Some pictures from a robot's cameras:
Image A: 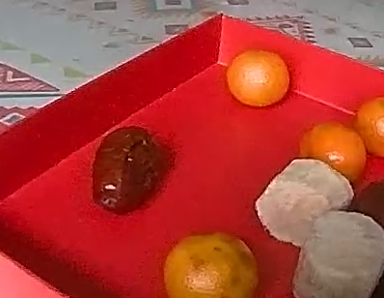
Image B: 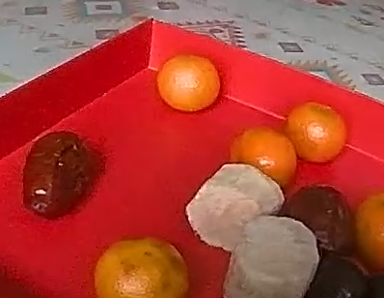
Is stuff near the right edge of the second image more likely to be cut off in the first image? yes
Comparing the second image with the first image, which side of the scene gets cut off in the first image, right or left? right
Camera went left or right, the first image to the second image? right
